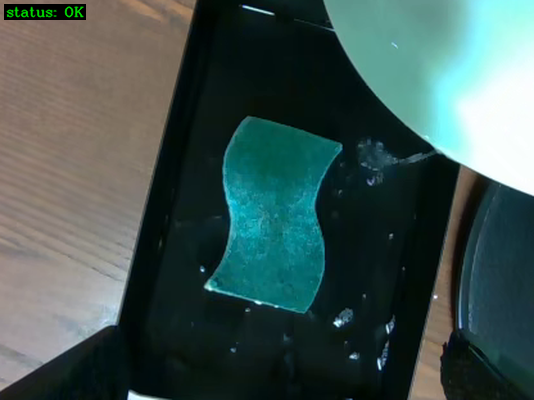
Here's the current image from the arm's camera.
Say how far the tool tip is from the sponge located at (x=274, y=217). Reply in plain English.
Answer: Distance from the claw tips to the sponge located at (x=274, y=217) is estimated at 195 millimetres.
